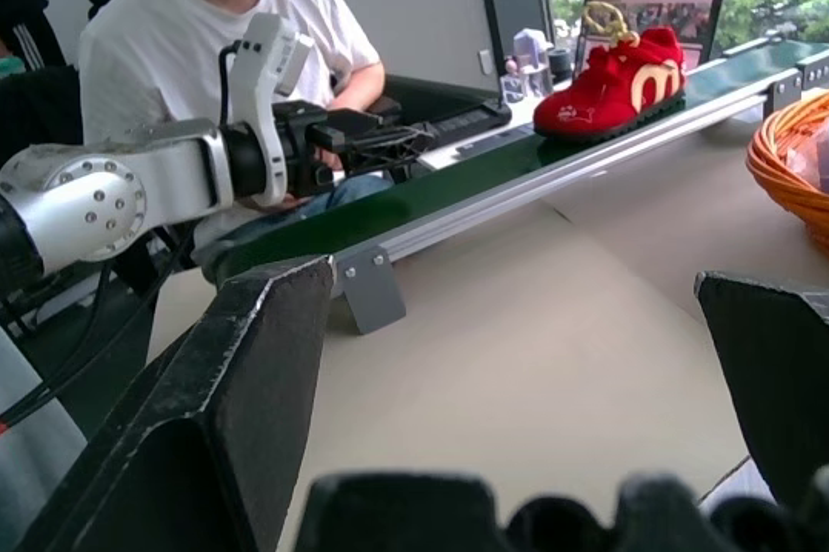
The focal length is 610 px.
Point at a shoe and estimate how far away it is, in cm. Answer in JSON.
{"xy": [631, 82], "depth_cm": 54.8}
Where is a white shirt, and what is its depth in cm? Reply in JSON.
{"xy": [149, 48], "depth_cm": 86.8}
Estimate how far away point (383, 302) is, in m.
0.464
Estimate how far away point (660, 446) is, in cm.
31.6
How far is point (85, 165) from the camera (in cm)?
32.3
